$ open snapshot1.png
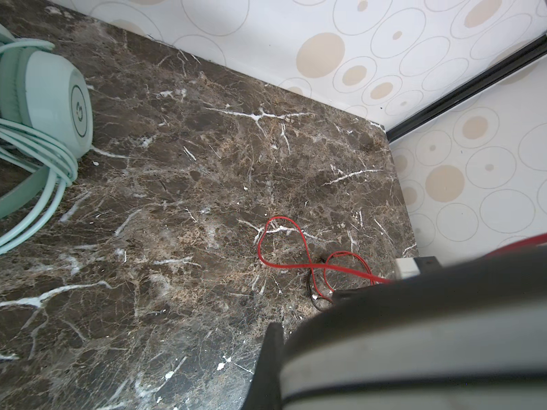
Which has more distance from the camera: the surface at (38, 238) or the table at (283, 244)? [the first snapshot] table at (283, 244)
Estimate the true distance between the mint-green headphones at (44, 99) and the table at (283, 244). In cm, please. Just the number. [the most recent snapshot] 34.0
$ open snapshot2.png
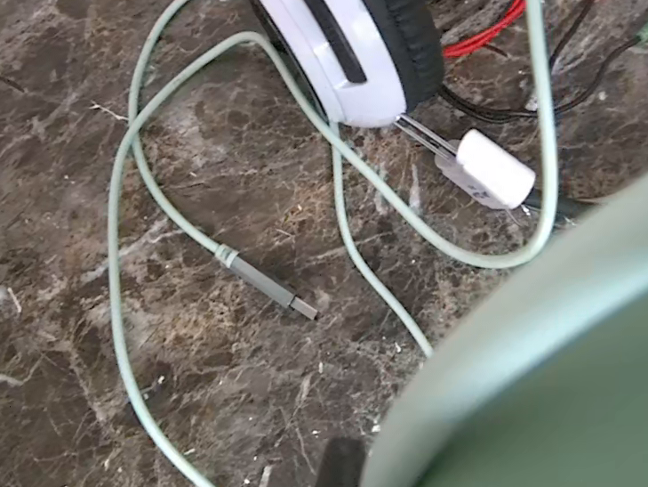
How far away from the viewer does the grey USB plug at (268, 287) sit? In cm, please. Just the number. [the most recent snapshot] 28.8
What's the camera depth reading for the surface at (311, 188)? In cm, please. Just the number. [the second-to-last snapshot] 49.9
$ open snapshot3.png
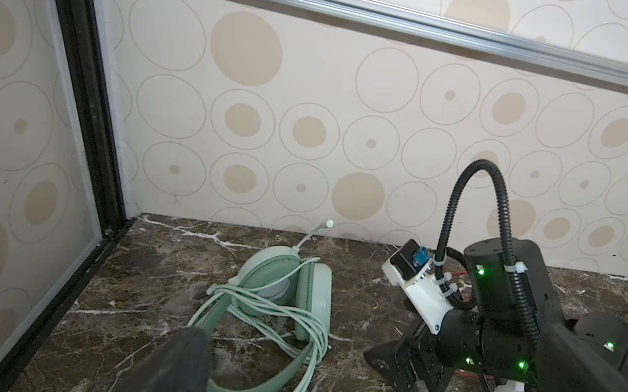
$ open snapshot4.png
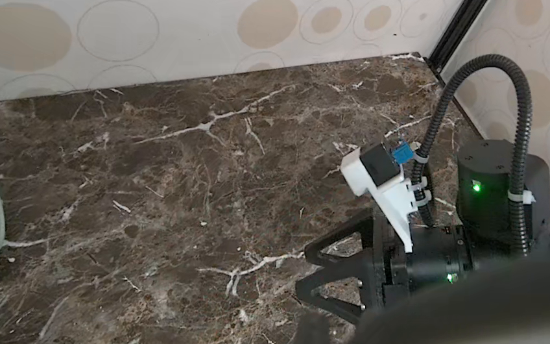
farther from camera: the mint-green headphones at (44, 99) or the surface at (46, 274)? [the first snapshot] surface at (46, 274)
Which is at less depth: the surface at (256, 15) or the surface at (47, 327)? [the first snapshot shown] surface at (47, 327)
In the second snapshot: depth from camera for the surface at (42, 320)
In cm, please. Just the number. 30.7
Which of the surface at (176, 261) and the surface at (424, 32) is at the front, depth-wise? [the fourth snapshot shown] surface at (176, 261)
